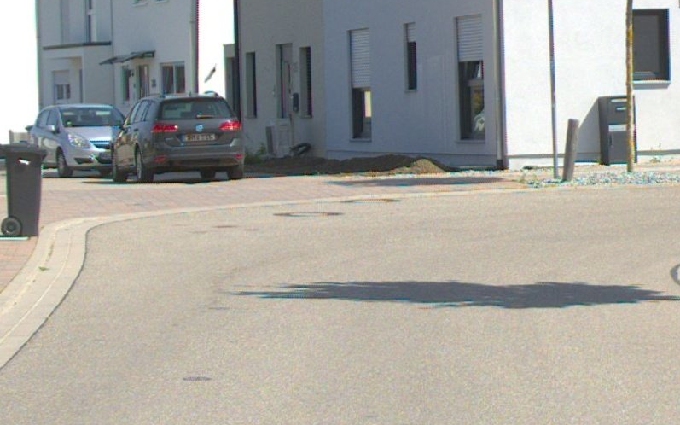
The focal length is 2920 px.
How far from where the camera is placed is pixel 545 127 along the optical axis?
1878 inches

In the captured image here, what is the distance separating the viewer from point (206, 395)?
14.9m

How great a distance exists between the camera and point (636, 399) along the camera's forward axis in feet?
48.2

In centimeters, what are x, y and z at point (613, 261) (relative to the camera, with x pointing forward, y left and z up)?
(2590, -242, -43)

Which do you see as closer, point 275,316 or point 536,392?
point 536,392

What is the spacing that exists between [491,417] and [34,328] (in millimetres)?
5527

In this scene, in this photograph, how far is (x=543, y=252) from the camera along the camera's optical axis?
27.2 meters

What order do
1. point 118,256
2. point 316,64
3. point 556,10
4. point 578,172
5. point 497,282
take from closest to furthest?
point 497,282, point 118,256, point 578,172, point 556,10, point 316,64

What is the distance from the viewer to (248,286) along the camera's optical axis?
23.0 meters

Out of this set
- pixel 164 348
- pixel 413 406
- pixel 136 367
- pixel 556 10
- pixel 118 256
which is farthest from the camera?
pixel 556 10

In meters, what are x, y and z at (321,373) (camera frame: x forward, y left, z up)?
(15.95, 0.10, -0.87)

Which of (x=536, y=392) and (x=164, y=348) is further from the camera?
(x=164, y=348)

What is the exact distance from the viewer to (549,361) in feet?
55.1

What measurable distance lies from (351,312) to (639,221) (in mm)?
12359

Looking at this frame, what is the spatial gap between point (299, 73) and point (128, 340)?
45005mm

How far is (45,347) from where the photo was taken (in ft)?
57.3

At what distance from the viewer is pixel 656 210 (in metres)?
33.7

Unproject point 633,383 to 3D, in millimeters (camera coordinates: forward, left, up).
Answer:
(15518, -1559, -902)

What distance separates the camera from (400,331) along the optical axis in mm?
18720

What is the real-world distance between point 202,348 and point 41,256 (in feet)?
28.9

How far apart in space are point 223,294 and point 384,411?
7965 mm

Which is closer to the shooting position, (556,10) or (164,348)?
(164,348)

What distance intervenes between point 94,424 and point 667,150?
35.3 metres
